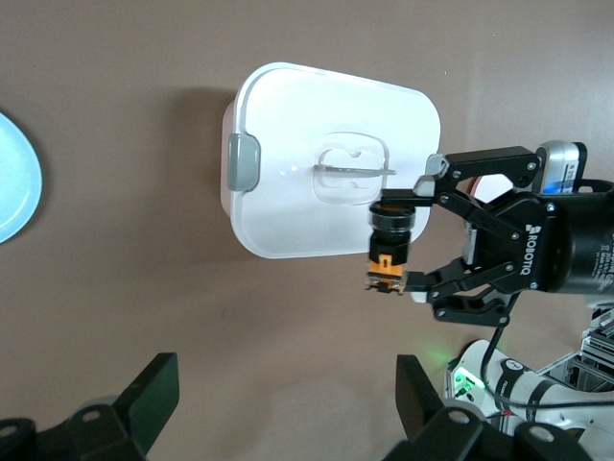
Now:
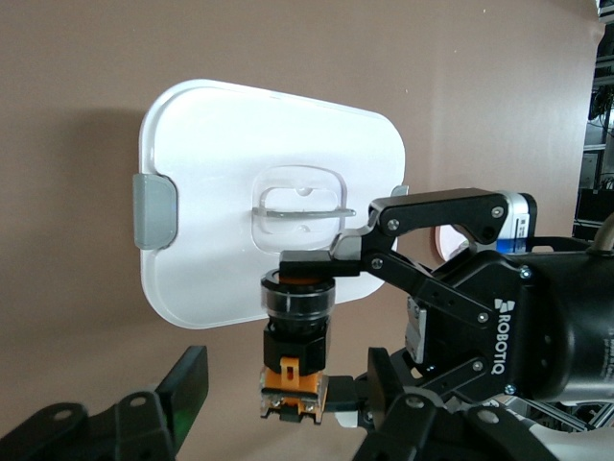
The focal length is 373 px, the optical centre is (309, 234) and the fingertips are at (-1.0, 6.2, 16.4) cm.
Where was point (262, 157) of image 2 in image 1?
[323, 125]
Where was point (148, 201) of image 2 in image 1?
[240, 154]
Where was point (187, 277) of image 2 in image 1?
[265, 215]
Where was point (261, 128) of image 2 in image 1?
[323, 101]
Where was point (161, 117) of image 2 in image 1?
[252, 90]
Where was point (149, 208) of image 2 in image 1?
[240, 160]
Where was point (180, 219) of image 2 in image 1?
[261, 170]
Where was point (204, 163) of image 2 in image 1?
[280, 127]
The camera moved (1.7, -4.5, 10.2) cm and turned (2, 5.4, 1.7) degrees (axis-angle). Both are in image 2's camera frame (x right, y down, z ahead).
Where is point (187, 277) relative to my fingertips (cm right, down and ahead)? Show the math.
In image 1: (265, 215)
Lens distortion: small
Corrected for the turn = (265, 215) rotated by (-2, -5.4, -1.7) degrees = (229, 230)
Parallax in y = 230 − 277 = -47 px
Pixels from centre = 230 − 234 = -4 px
Depth = (focal length × move down − pixels from centre × move ahead) ÷ parallax = (373 × (-4.5) − (-4) × 10.2) ÷ (-47) = (-1678.5 − (-40.8)) ÷ (-47) = -1637.7 ÷ (-47) = 34.8 cm
Right of the camera = (x − centre x) × depth ÷ focal length = (187 − 309) × 34.8 ÷ 373 = -11.4 cm
Down from the camera = (y − centre y) × depth ÷ focal length = (277 − 234) × 34.8 ÷ 373 = 4.0 cm
Offset = (right, down, depth) − fingertips = (-11.4, 4.0, 34.8) − (-1.0, 6.2, 16.4) = (-10.4, -2.2, 18.4) cm
Between the fingers? no
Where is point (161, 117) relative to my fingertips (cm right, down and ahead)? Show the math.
In image 1: (252, 90)
Lens distortion: small
Corrected for the turn = (252, 90) rotated by (-2, -5.4, -1.7) degrees = (212, 104)
Parallax in x = 212 − 161 = 51 px
Pixels from centre = 212 − 309 = -97 px
Depth = (focal length × move right − pixels from centre × move ahead) ÷ parallax = (373 × 1.7 − (-97) × 10.2) ÷ 51 = (634.1 − (-989.4)) ÷ 51 = 1623.5 ÷ 51 = 31.8 cm
Right of the camera = (x − centre x) × depth ÷ focal length = (161 − 309) × 31.8 ÷ 373 = -12.6 cm
Down from the camera = (y − centre y) × depth ÷ focal length = (117 − 234) × 31.8 ÷ 373 = -10.0 cm
Offset = (right, down, depth) − fingertips = (-12.6, -10.0, 31.8) − (-1.0, 6.2, 16.4) = (-11.6, -16.2, 15.4) cm
Between the fingers? no
